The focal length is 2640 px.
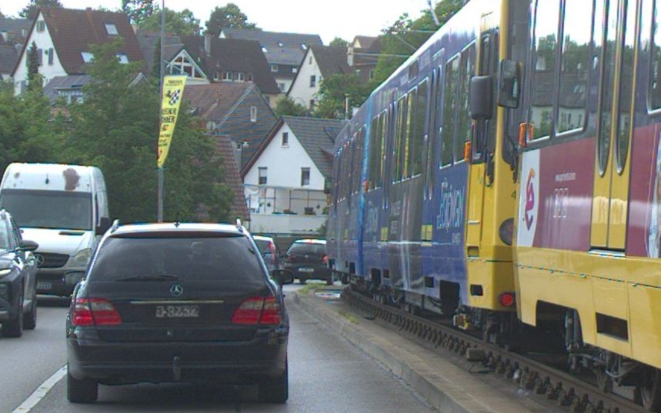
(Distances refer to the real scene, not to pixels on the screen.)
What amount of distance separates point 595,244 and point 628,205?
156 centimetres

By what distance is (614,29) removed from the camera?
54.7 feet

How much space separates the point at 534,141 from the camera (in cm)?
2037

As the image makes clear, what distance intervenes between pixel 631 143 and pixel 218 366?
197 inches

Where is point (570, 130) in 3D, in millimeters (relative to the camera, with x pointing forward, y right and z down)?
(18902, 1715, -540)

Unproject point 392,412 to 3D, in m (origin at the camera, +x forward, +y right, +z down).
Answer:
(20.84, 0.49, 1.62)

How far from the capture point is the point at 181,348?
19.8 metres

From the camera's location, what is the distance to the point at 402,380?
2500 cm

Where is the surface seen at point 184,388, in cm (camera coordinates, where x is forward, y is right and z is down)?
(2007, -111, 138)

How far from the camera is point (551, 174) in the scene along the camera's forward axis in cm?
1969

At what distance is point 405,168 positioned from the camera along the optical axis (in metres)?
36.8

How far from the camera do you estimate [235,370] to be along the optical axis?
19892 millimetres

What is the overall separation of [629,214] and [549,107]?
4.89 meters

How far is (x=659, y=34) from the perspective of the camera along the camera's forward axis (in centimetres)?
1495

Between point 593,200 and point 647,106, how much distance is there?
2.05 m

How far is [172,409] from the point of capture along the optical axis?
2122cm
